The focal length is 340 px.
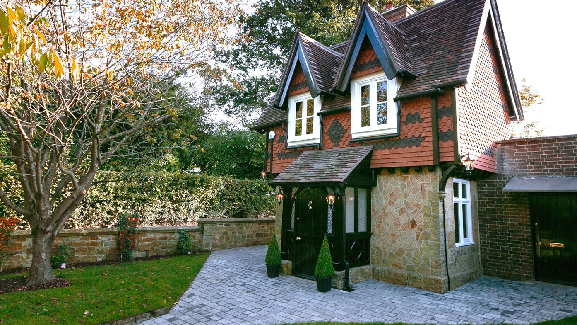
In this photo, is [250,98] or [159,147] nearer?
[159,147]

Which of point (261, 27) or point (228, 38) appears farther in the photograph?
point (261, 27)

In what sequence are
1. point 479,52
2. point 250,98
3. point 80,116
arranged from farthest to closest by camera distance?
point 250,98
point 479,52
point 80,116

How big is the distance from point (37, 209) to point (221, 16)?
6537 mm

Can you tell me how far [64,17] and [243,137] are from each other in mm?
12672

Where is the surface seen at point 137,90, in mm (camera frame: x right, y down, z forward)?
(-3816, -1825, 8770)

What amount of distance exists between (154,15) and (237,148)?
1210 centimetres

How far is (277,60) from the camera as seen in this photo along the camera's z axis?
2556 cm

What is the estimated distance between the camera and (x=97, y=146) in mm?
8077

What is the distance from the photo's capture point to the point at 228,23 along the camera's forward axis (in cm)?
937

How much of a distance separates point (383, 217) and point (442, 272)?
2.08 metres

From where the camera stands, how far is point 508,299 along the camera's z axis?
781 cm

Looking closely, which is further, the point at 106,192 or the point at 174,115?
the point at 106,192

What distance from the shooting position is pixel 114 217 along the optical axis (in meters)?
11.7

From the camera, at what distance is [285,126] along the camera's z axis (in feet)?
42.0

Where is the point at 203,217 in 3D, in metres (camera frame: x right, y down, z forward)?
(-3.52, 2.31, 14.10)

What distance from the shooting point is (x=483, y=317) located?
21.4 feet

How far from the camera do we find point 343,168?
919 cm

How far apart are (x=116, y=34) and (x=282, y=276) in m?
7.52

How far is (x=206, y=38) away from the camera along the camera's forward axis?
885cm

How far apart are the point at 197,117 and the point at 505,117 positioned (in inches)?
521

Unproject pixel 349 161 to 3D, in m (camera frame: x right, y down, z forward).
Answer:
(1.73, -0.02, 9.50)

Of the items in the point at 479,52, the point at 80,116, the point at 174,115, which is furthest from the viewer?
the point at 479,52
